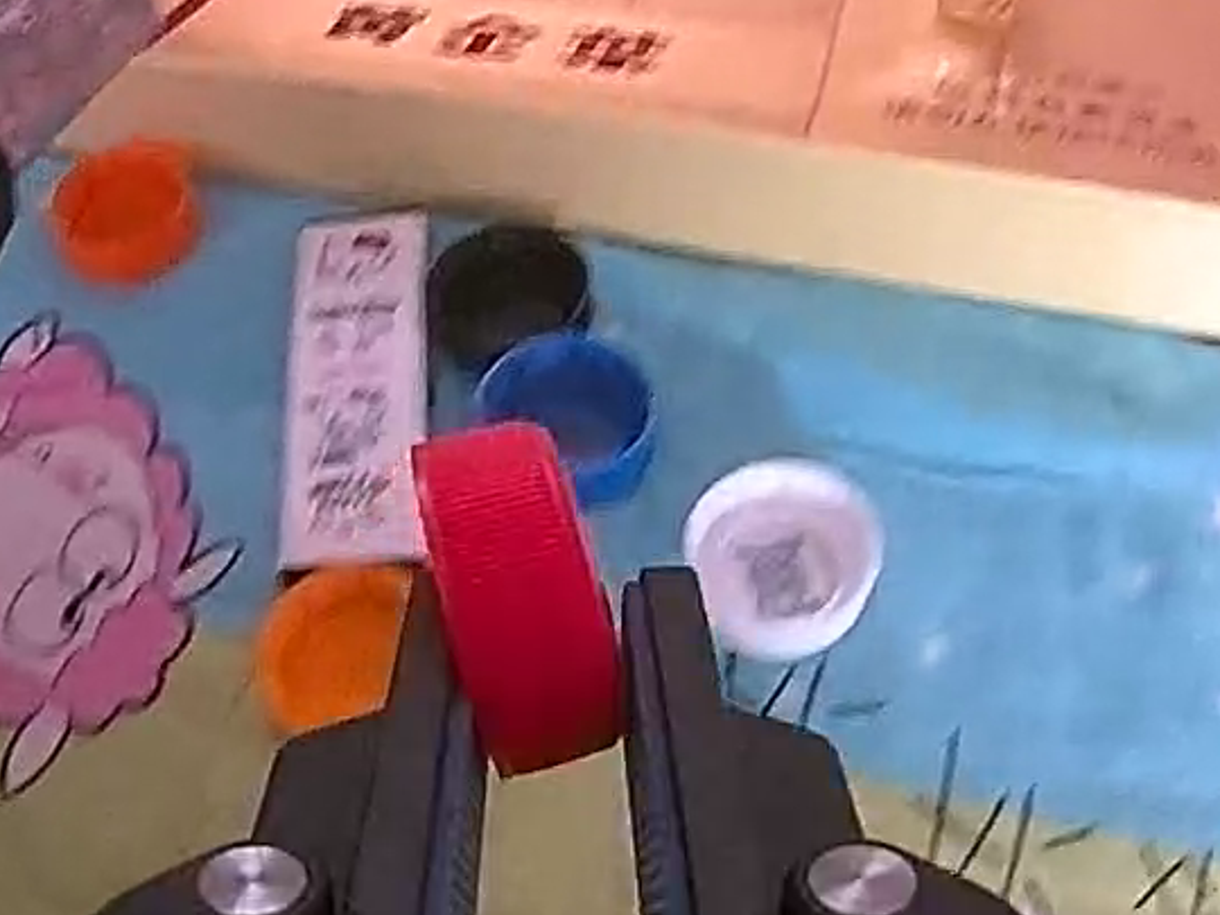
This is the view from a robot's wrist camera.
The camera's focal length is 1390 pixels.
Query: In a depth map where nearer surfaces are rendered brighter, which of the white cap at (782, 545) or the red cap at (507, 545) would appear brighter?
Result: the red cap
Query: If this photo were flipped left-to-right, would the white cap at (782, 545) appear to the right or left of the red cap at (507, 545)?
Result: left
Query: If you average the pixel positions of the red cap at (507, 545) and the white cap at (782, 545), is the result to the left or right of the red cap at (507, 545)?
Result: right
